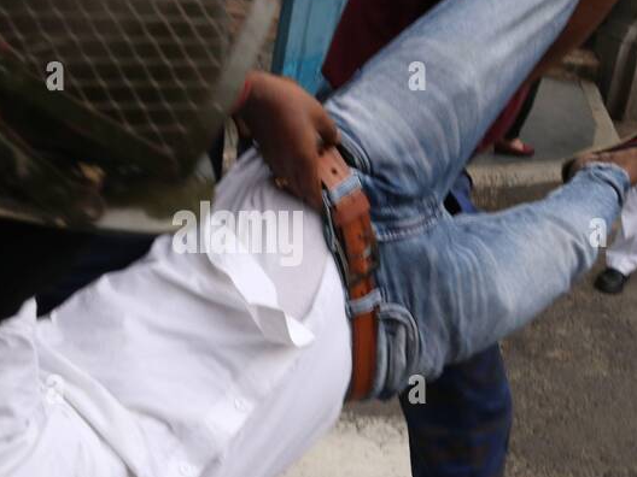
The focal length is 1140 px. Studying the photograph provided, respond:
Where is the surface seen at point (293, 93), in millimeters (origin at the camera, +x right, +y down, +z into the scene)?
(-47, -261, 2065)

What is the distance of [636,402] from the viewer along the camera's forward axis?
178 inches

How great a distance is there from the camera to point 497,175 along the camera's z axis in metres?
6.43

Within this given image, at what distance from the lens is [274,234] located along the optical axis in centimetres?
209

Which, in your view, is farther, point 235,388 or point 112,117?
point 235,388

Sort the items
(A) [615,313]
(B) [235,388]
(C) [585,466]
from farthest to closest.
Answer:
(A) [615,313] > (C) [585,466] > (B) [235,388]

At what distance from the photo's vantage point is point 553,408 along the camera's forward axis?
14.3 ft

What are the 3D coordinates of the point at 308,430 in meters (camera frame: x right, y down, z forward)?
(-0.02, 0.34, 2.02)

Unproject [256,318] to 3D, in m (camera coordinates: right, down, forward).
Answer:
(-0.11, 0.14, 1.91)

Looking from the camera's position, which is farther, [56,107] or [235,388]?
[235,388]

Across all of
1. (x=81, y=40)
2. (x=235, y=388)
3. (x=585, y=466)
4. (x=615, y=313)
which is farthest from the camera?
(x=615, y=313)

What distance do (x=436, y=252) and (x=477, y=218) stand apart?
0.75ft

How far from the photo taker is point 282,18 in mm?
6294

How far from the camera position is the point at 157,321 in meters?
1.94

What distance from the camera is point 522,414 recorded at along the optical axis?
14.0 ft

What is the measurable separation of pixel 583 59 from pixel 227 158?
526cm

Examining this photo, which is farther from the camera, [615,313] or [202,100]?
[615,313]

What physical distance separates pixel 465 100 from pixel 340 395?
656mm

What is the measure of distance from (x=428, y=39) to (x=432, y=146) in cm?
22

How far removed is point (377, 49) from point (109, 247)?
137cm

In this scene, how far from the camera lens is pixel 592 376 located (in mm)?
4708

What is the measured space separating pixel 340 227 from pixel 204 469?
1.74 ft

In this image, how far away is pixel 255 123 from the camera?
2.11 m
